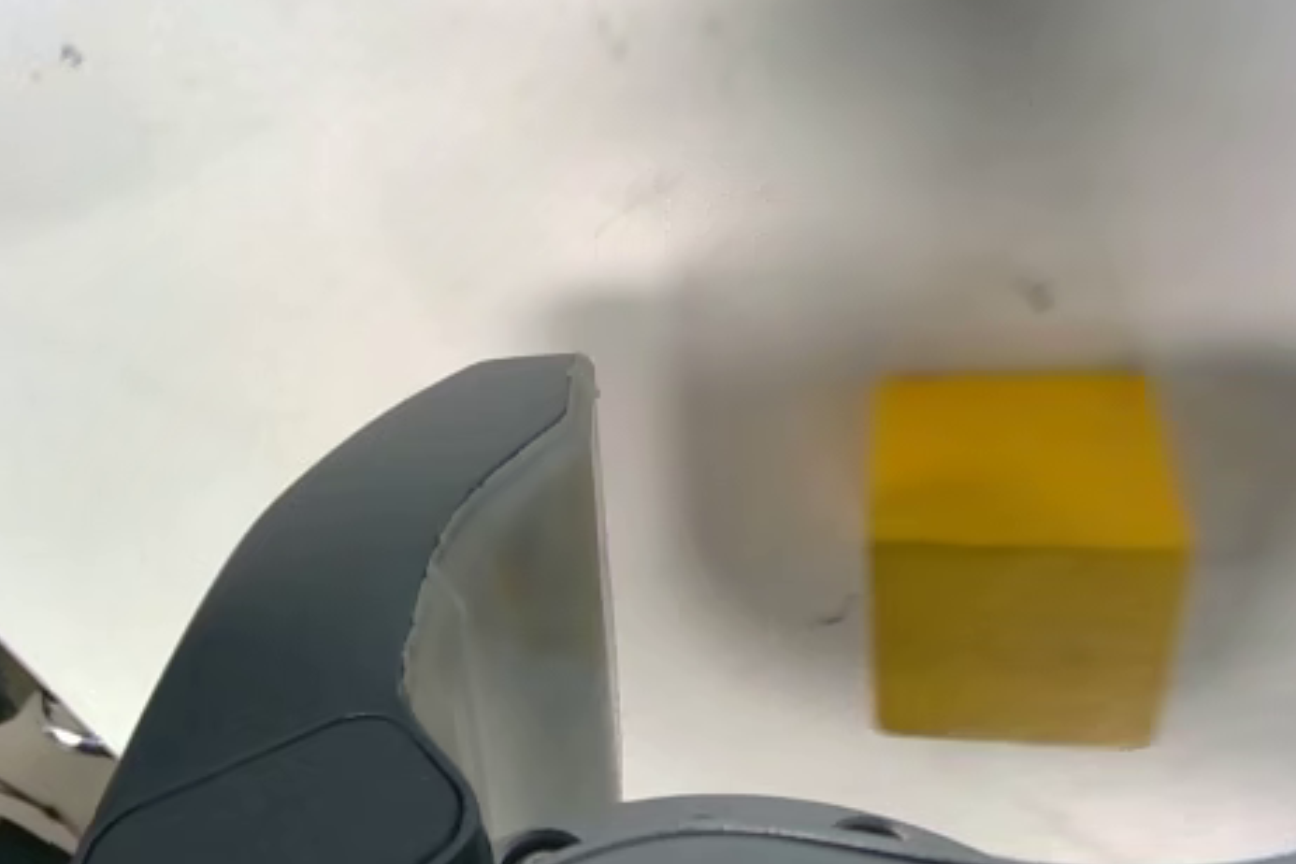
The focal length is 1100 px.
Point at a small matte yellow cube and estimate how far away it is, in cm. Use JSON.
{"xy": [1028, 520], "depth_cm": 14.3}
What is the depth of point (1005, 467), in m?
0.15
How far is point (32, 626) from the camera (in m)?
0.28
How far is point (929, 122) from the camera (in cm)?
14.8
